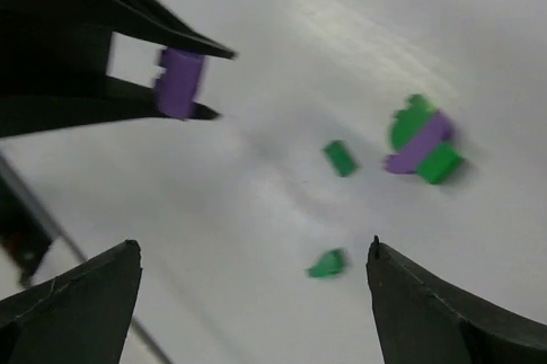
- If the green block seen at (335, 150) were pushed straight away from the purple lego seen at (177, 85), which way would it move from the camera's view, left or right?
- right
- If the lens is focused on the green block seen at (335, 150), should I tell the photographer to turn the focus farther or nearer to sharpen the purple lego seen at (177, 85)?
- nearer
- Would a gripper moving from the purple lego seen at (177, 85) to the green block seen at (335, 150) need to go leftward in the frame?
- no
